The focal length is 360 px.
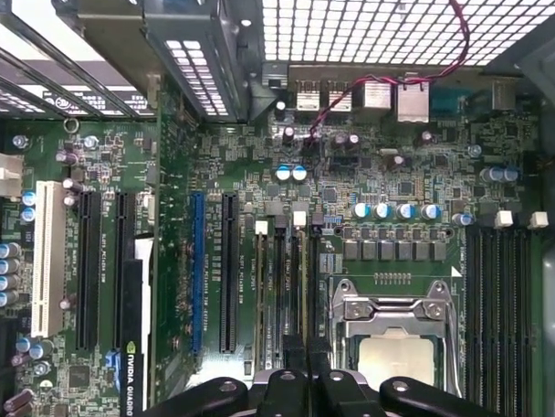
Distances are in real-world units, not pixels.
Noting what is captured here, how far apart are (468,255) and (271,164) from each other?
0.422 ft

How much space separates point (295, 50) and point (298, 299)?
13.2 centimetres

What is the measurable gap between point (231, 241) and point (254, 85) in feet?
0.295

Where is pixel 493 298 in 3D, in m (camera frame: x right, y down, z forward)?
(0.127, 0.053, 0.209)

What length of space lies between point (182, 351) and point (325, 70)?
6.25 inches

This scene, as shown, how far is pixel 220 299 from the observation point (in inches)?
8.27

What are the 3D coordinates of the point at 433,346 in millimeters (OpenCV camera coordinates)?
(90, 79, 206)

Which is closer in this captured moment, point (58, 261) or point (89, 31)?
point (89, 31)

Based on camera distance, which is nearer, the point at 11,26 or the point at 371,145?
the point at 11,26

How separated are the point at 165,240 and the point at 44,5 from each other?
0.291 feet

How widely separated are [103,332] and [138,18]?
175 millimetres

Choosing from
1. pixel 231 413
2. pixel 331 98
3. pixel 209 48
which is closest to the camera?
pixel 231 413

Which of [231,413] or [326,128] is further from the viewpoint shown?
[326,128]

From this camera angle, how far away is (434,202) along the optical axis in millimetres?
215

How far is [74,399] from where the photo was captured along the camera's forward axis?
0.208 metres

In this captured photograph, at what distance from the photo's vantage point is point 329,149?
215 mm

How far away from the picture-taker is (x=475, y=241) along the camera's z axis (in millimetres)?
210

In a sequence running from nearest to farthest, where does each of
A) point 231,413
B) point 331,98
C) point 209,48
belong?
1. point 231,413
2. point 209,48
3. point 331,98

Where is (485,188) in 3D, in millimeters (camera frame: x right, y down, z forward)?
(125, -12, 215)

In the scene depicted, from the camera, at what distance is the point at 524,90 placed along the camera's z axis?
0.687ft

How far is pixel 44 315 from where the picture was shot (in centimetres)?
19.6

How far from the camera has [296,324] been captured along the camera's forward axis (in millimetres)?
208

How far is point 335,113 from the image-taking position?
0.206 metres
